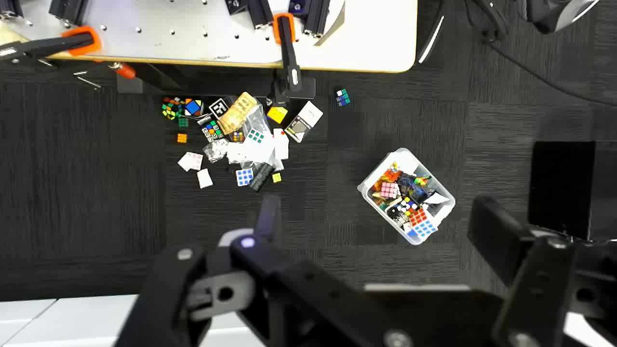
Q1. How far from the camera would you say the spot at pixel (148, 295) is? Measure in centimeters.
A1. About 9.0 centimeters from the camera.

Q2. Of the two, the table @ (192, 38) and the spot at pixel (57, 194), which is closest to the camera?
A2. The table @ (192, 38).

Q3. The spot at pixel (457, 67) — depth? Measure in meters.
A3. Looks like 1.534 meters.

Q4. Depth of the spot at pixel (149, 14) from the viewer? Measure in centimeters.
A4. Its depth is about 64.7 centimeters.

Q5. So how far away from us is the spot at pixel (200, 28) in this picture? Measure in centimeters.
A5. The spot at pixel (200, 28) sits about 66.4 centimeters away.

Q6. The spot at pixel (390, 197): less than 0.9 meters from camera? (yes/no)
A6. No

